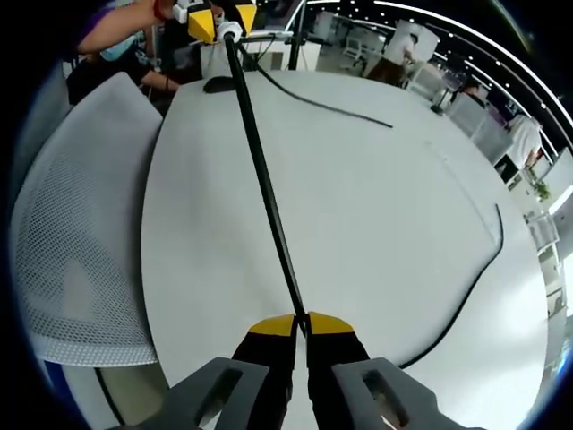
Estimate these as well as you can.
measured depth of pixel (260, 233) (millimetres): 187
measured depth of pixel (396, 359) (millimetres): 133
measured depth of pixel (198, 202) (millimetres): 197
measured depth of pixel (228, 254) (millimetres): 171
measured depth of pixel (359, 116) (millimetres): 354
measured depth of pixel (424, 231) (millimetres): 218
